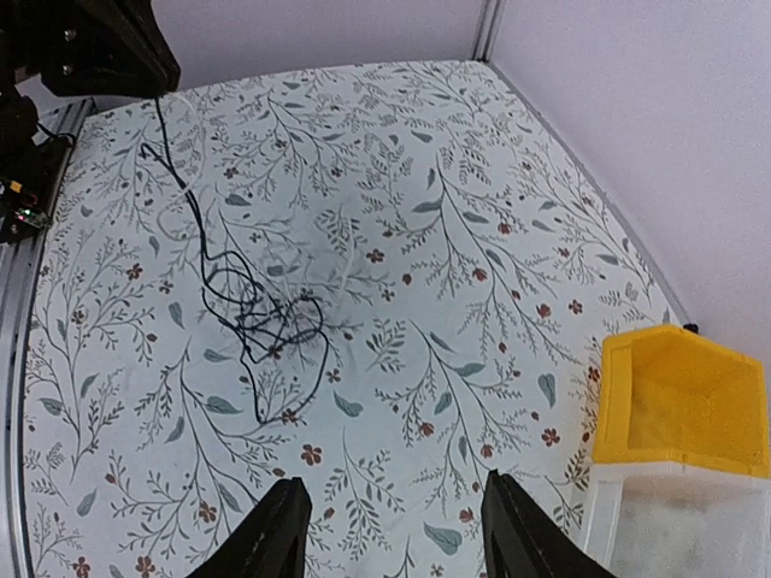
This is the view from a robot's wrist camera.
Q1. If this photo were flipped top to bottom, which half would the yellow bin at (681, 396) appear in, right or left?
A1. Right

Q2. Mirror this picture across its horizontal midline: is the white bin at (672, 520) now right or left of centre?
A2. Right

